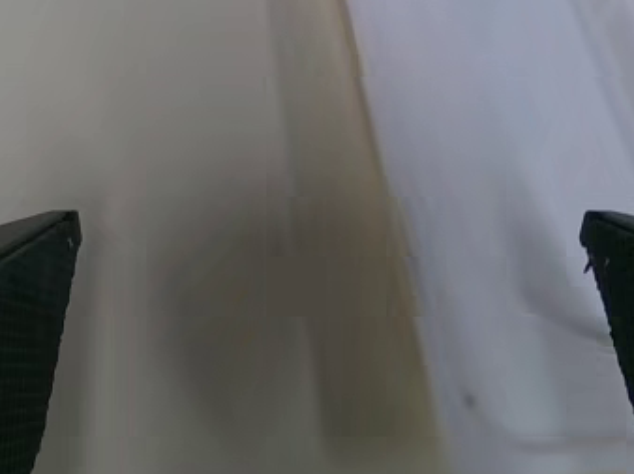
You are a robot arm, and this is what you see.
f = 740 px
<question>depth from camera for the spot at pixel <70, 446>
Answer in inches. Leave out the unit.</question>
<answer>4.2</answer>
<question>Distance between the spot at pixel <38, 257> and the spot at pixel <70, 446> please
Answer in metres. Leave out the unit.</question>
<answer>0.035</answer>
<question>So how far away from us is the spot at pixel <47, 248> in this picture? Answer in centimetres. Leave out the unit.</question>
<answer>8.9</answer>
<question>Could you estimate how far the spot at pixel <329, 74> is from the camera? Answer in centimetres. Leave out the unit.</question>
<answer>14.7</answer>
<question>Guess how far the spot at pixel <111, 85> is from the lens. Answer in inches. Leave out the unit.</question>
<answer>5.2</answer>
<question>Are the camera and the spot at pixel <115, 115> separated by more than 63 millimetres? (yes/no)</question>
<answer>Yes.</answer>
